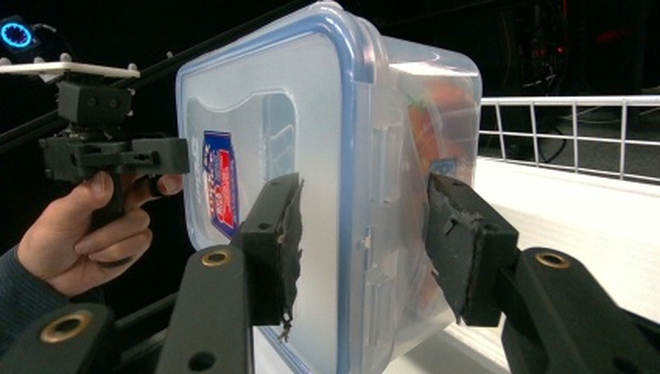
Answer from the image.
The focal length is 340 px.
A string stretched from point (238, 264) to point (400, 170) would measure 0.050 m.
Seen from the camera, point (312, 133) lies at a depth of 0.097 m.
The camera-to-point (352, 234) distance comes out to 0.086 m.
